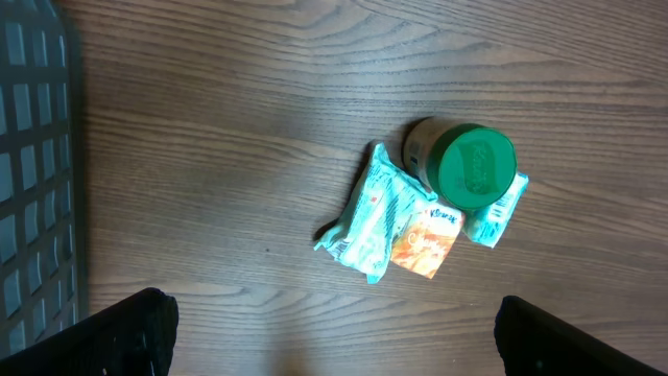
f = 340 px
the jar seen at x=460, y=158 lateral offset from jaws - 9 cm to the right
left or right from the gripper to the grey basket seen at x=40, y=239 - left
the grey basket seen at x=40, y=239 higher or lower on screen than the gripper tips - higher
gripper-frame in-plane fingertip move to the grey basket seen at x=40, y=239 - 20 cm to the left; 6 cm down
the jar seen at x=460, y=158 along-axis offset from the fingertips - 17 cm
